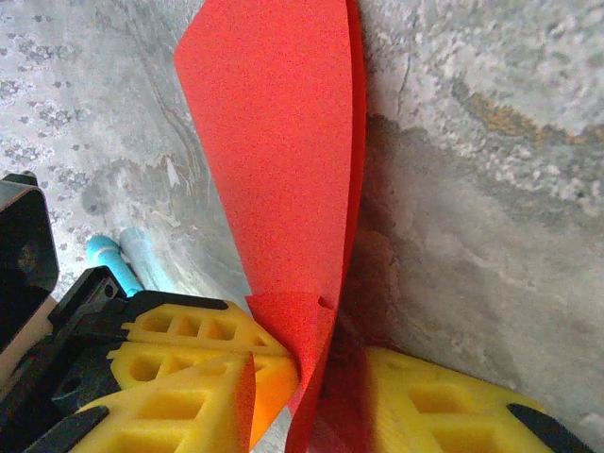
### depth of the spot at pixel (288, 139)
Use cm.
10.2cm.

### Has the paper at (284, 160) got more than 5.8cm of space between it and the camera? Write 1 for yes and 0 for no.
1

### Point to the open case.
I don't see any open case in this image.

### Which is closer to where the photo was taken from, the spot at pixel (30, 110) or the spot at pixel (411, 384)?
The spot at pixel (411, 384).

